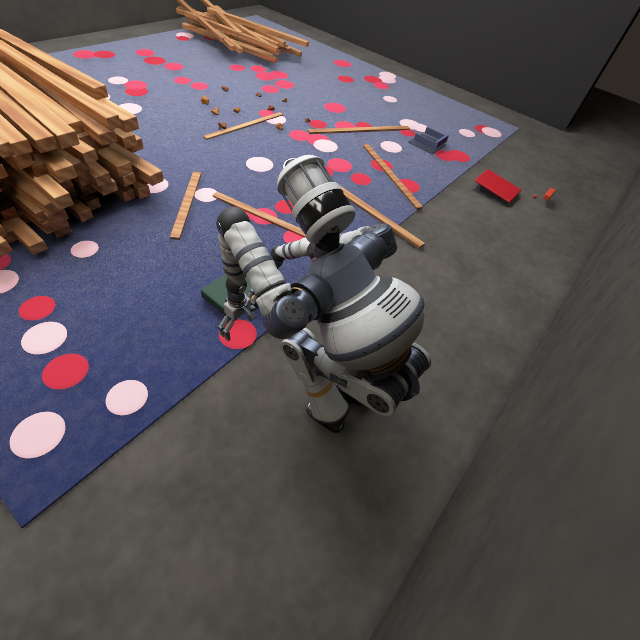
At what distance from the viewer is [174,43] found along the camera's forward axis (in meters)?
3.709

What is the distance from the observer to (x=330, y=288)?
3.488 feet

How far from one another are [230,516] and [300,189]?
104.9 cm

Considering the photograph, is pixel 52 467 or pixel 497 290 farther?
pixel 497 290

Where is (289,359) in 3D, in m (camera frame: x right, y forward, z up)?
(-0.104, 1.355, -0.135)

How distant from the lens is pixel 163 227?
211.2cm

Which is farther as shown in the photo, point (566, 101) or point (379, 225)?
point (566, 101)

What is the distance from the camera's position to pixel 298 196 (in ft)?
3.370

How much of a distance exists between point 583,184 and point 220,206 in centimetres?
270.0

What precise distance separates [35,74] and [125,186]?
681 millimetres

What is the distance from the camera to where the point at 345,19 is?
14.016ft

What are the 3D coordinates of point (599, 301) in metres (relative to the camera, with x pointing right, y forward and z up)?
(0.942, 1.336, 0.062)

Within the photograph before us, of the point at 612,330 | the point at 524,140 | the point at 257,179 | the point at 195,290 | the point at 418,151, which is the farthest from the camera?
the point at 524,140

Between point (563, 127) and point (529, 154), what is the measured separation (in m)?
0.724

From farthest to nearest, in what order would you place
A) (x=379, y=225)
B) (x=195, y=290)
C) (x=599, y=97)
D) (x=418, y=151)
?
(x=599, y=97)
(x=418, y=151)
(x=195, y=290)
(x=379, y=225)

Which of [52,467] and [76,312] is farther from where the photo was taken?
[76,312]

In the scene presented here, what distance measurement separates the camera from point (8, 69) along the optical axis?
6.831 ft

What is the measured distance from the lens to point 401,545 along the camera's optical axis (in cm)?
130.9

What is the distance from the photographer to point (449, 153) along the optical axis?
3.016 meters

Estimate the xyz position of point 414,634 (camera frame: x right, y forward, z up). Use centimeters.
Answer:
(20.0, 83.7, -66.4)

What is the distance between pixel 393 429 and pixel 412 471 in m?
0.169

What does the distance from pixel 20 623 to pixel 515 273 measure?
2.505m

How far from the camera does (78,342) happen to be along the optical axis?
1.618 meters
